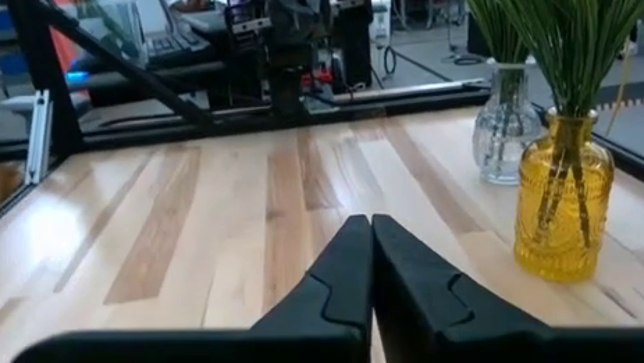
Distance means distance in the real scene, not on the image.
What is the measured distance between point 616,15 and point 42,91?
0.746 m

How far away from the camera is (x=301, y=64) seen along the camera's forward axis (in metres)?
0.702

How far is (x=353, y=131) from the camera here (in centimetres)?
71.4

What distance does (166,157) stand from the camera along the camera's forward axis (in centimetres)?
68.5

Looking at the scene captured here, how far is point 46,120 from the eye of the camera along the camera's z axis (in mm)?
684

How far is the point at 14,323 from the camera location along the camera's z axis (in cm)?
37.0

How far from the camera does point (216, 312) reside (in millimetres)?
361

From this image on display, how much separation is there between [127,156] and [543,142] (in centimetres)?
60.2

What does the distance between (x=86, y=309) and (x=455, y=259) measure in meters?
0.312

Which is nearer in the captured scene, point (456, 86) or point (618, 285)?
point (618, 285)

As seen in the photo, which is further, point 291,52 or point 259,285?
point 291,52

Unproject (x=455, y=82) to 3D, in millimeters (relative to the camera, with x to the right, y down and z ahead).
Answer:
(266, -197, 884)

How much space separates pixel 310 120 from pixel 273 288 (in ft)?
1.399

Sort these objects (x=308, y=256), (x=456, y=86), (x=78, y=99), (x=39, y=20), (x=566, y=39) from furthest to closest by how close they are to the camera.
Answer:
(x=78, y=99), (x=456, y=86), (x=39, y=20), (x=308, y=256), (x=566, y=39)

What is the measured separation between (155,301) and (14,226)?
269mm

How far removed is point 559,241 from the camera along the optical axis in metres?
0.341

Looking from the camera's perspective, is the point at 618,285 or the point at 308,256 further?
the point at 308,256

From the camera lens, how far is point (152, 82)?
706mm

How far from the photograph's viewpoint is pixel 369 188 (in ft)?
1.724

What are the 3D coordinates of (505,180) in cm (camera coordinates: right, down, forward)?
(20.6, -0.2, 50.2)

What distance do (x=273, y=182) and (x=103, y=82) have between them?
0.638m

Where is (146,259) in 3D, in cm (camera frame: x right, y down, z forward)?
(-16.9, 7.4, 43.9)

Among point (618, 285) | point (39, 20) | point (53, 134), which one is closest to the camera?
point (618, 285)
